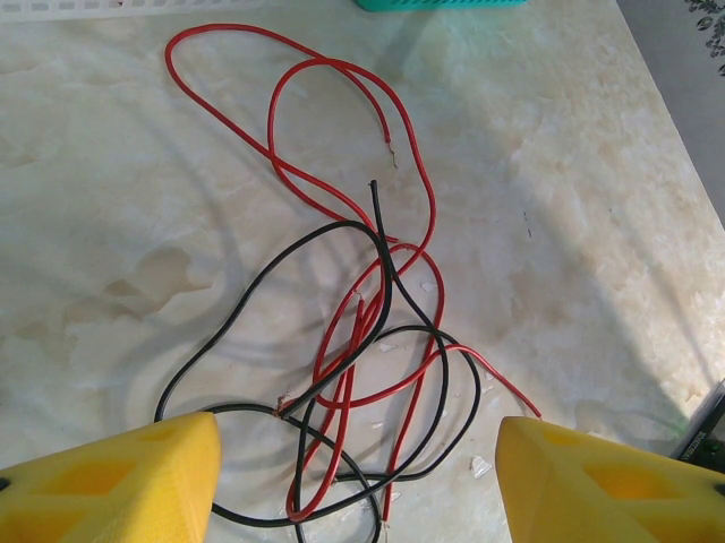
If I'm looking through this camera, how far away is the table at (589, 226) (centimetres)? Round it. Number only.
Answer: 39
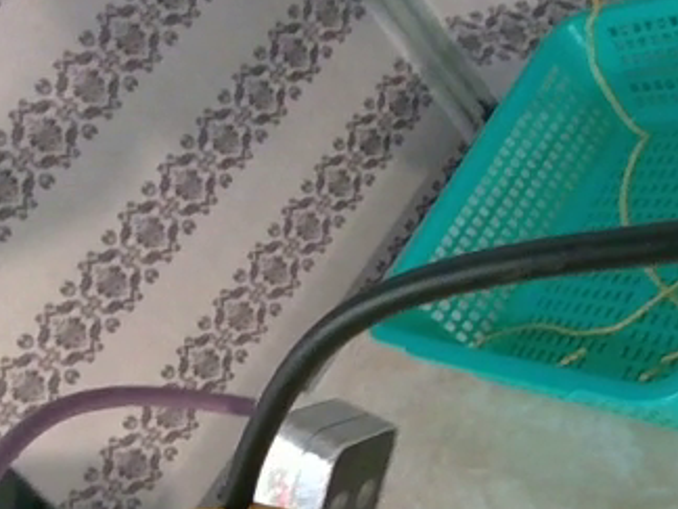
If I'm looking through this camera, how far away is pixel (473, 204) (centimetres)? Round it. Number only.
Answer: 68
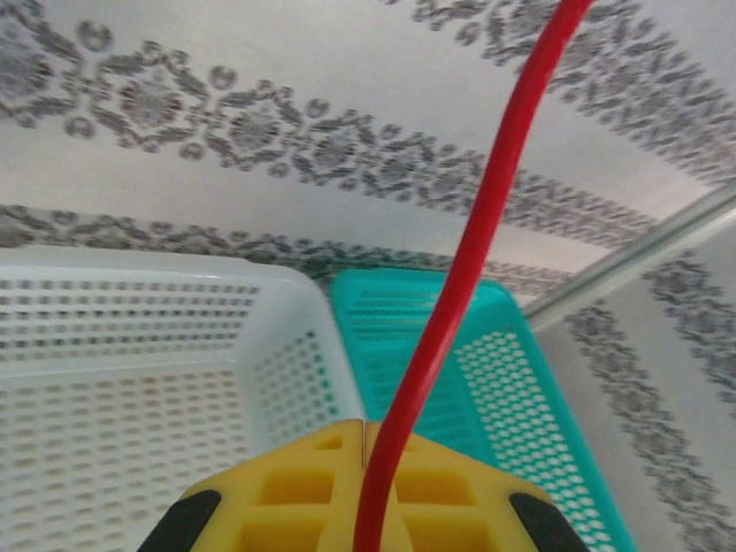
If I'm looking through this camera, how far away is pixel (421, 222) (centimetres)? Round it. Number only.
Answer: 43
